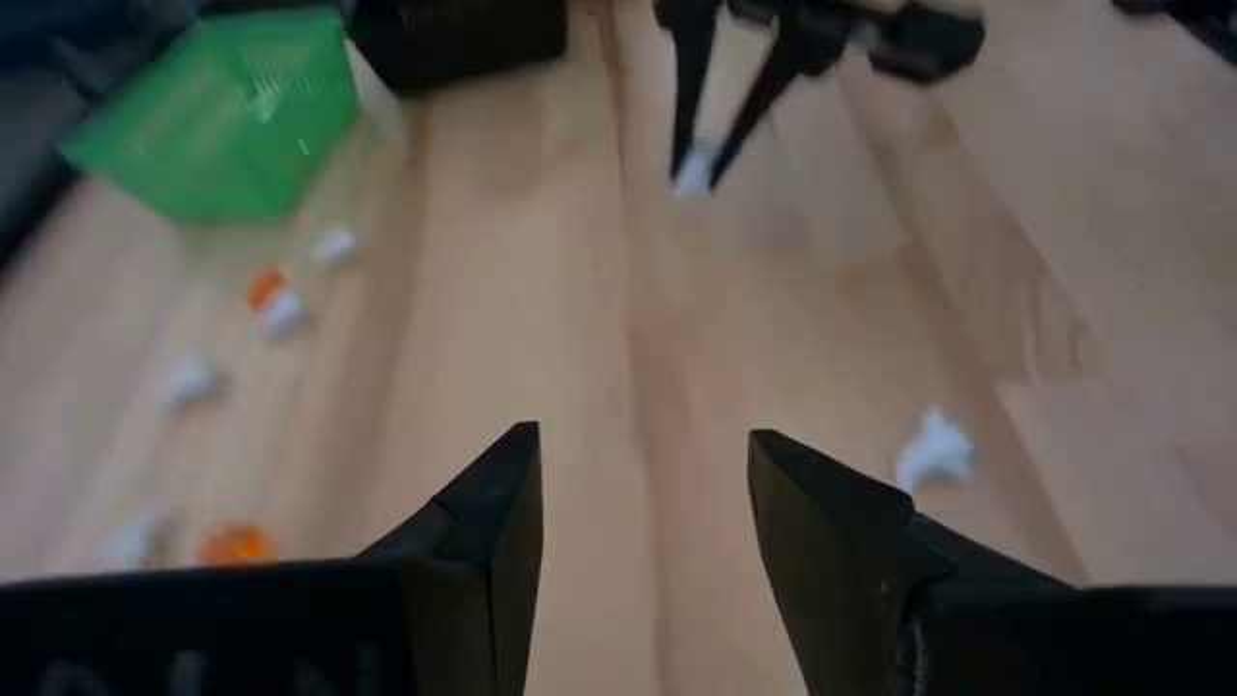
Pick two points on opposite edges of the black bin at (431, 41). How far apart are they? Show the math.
True span ≈ 13.7 cm
Edge pixels: (358, 47), (565, 47)
Span in pixels = 565 - 358 = 207 px
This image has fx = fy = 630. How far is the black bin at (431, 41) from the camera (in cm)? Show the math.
Distance from the camera = focal length · true span / span in pixels = 630 · 13.7 / 207 = 41.7 cm
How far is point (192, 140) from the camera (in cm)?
41.5
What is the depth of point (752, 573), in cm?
21.4
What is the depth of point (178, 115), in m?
0.408
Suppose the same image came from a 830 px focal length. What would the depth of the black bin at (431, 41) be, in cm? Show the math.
Distance from the camera = focal length · true span / span in pixels = 830 · 13.7 / 207 = 54.9 cm
